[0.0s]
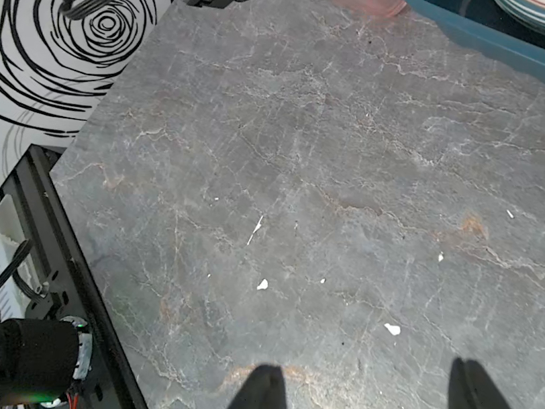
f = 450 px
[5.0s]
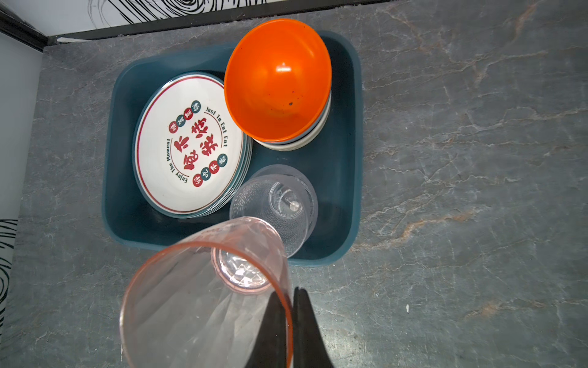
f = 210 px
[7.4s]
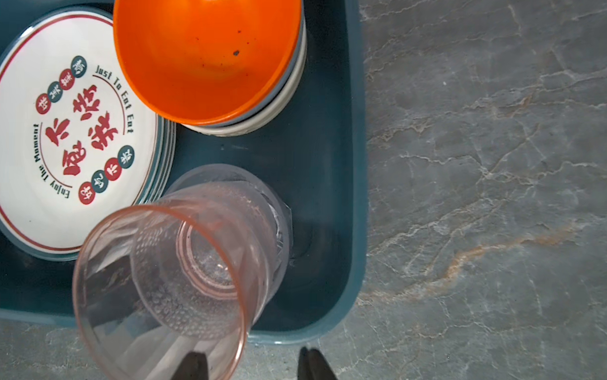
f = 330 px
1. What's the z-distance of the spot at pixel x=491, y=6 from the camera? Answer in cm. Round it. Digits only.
26
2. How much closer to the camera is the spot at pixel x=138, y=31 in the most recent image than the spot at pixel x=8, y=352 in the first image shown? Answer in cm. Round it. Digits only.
24
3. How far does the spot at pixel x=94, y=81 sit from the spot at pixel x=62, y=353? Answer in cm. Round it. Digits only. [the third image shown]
25
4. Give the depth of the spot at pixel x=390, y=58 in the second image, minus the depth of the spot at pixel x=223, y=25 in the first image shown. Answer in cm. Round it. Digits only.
-23
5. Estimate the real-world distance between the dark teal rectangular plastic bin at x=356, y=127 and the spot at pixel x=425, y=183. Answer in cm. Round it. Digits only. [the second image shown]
12
